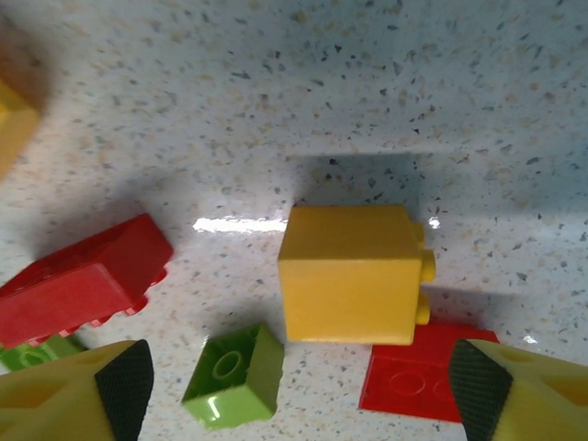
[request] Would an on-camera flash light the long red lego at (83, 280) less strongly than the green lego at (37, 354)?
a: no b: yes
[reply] a: no
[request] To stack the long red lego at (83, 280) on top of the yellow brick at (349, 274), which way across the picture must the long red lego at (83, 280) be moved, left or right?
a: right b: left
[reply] a: right
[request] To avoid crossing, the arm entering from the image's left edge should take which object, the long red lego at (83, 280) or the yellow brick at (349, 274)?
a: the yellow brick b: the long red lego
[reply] b: the long red lego
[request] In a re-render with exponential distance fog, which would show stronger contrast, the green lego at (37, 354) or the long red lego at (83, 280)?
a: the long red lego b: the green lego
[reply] a: the long red lego
